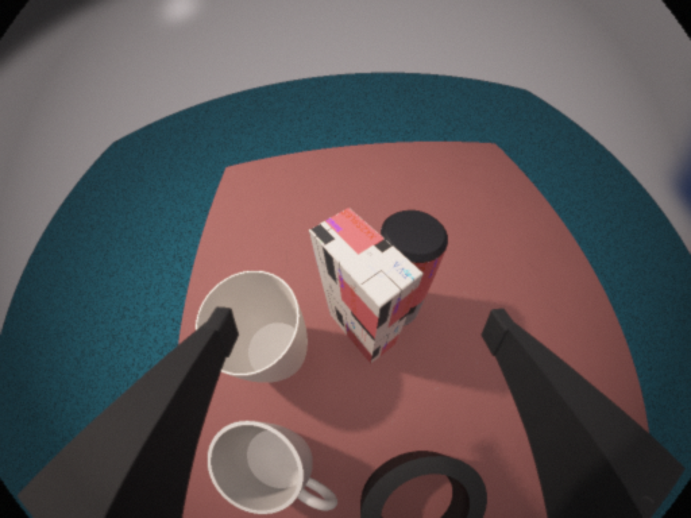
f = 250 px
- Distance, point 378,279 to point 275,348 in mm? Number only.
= 172
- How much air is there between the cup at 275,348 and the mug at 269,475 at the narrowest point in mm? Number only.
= 34
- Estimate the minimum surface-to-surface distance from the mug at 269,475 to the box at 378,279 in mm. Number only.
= 102
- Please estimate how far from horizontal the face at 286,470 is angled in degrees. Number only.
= 0
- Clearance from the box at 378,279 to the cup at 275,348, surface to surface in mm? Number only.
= 29
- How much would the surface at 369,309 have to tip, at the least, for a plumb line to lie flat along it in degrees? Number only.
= 0
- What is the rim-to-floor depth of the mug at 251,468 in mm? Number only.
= 65
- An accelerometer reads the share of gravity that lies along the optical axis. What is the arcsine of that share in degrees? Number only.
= 54
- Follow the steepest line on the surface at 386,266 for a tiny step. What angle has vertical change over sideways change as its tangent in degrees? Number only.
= 0
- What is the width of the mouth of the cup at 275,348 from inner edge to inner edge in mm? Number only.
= 90
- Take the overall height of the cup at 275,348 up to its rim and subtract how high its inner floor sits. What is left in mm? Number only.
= 90
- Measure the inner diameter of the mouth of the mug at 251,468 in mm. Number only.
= 74
